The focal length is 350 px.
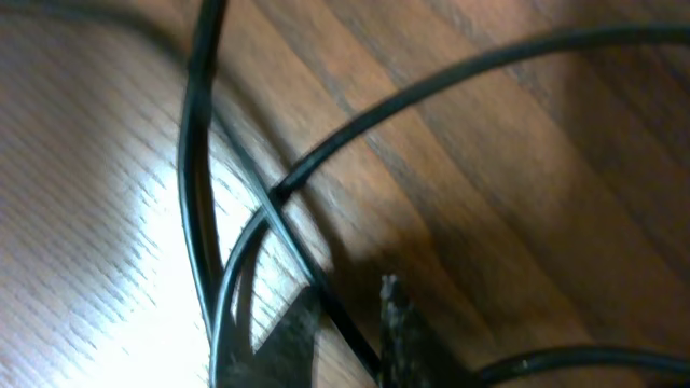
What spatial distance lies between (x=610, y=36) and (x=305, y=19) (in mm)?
76

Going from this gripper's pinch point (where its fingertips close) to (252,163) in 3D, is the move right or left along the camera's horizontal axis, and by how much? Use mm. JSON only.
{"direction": "left", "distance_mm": 25}

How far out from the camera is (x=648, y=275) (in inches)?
3.59

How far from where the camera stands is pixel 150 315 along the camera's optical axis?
10.8 centimetres

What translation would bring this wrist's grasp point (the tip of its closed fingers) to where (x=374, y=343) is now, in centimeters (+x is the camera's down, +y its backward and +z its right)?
(0.9, -0.7, 1.0)

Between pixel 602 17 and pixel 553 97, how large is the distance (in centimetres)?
2.1

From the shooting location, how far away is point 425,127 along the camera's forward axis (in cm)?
9.2

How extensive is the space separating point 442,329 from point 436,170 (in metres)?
0.045

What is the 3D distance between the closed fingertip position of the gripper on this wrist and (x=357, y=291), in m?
0.010

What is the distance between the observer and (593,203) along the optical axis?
9.0 cm

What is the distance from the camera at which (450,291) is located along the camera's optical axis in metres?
0.097

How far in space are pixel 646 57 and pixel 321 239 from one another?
9.4cm

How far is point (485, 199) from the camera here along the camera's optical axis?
0.093 meters

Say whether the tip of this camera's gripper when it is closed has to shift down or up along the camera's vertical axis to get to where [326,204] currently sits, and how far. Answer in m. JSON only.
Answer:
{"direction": "up", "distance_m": 0.032}

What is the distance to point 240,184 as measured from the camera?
0.324 ft

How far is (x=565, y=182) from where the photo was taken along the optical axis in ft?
0.297

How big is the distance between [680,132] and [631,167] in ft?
0.045

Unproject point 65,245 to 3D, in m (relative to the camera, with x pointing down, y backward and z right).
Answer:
(0.016, -0.107, -0.086)

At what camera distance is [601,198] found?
3.54 inches

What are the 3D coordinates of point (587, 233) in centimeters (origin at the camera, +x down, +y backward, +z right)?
(1.1, -9.1, 6.5)

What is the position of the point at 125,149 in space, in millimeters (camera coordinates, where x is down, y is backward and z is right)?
(-13, -101, -63)
